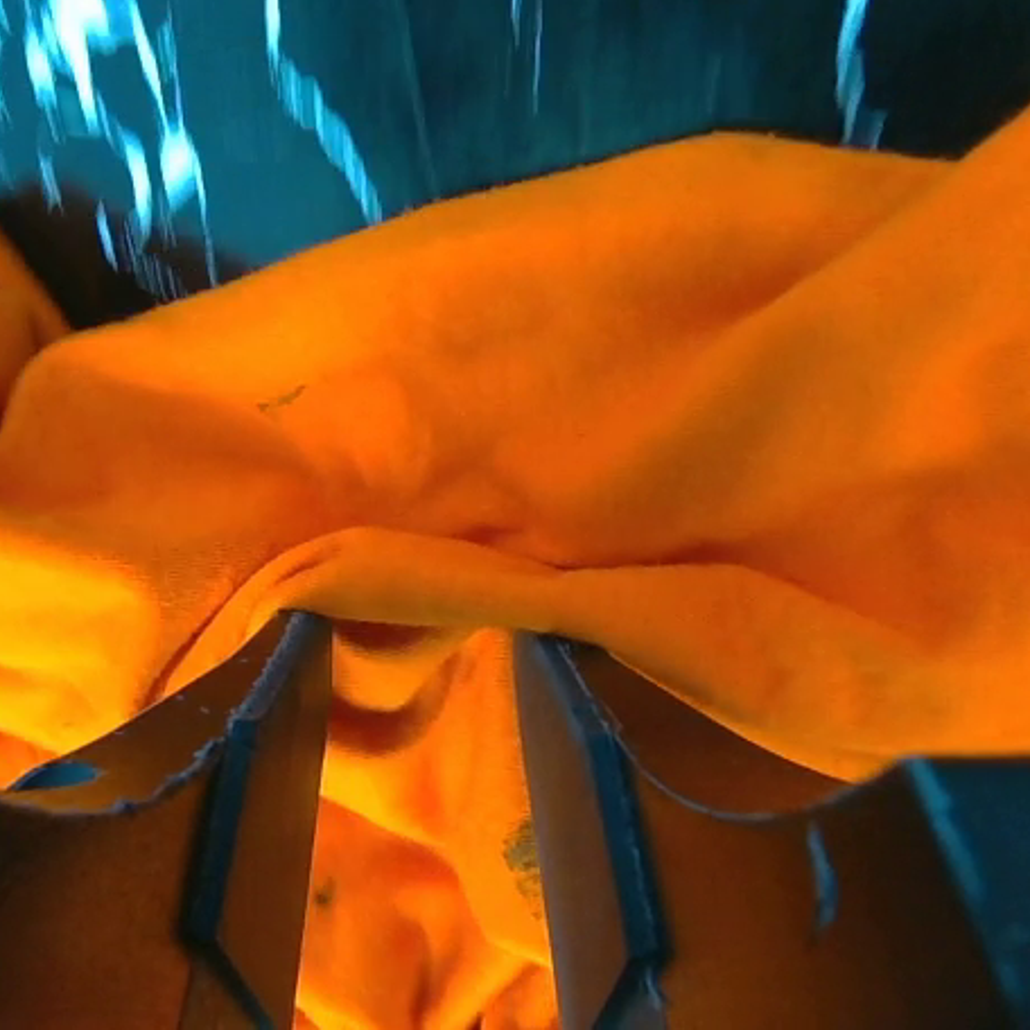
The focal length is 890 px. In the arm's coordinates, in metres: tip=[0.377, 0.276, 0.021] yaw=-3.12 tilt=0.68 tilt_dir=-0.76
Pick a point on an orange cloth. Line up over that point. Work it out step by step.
Orange cloth: pixel (766, 419)
Going straight down, the gripper lands at: (420, 612)
Error right in the image ≈ 0.051 m
Error up in the image ≈ 0.041 m
Image right, in the arm's axes = (cos(yaw), sin(yaw)) = (cos(-3.12), sin(-3.12)) = (-1.000, -0.022)
Image up, in the arm's axes = (-sin(yaw), cos(yaw)) = (0.022, -1.000)
Move = error right · image right + error up · image up = 0.051 · (-1.000, -0.022) + 0.041 · (0.022, -1.000) = (-0.050, -0.042) m
Goal = tip + move = (0.377, 0.276) + (-0.050, -0.042) = (0.327, 0.234) m
Length of the move = √((-0.050)² + (-0.042)²) = 0.065 m
Lined up before moving (within 0.02 m)? 0.065 ≥ 0.02, so no
